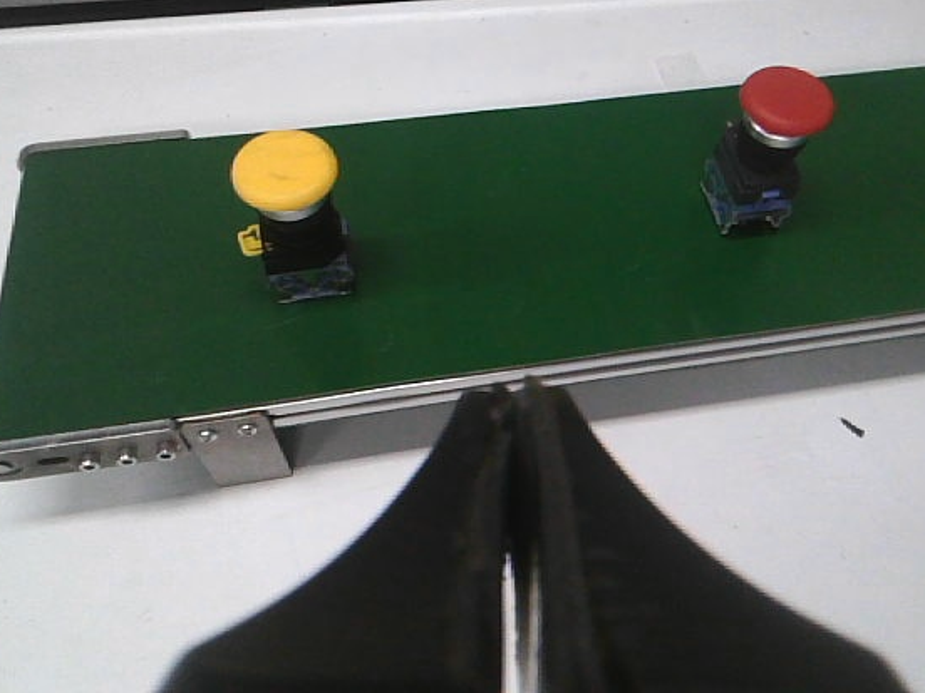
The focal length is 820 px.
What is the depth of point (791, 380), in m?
0.43
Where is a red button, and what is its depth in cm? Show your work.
Pixel: (788, 102)
Endpoints: (741, 102), (833, 102)
Size in pixels = 833 − 741 = 92 px
Real size ≈ 3.6 cm
Distance = focal length × real size ÷ size in pixels = 820 × 3.6 ÷ 92 = 32.1 cm
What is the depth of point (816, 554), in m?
0.38
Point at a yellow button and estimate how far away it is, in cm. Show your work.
Pixel: (285, 169)
Endpoints: (232, 170), (337, 170)
Size in pixels = 337 − 232 = 105 px
Real size ≈ 3.8 cm
Distance = focal length × real size ÷ size in pixels = 820 × 3.8 ÷ 105 = 29.7 cm
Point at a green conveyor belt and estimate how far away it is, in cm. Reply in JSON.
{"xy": [542, 233], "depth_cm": 38.6}
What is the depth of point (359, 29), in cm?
56.2
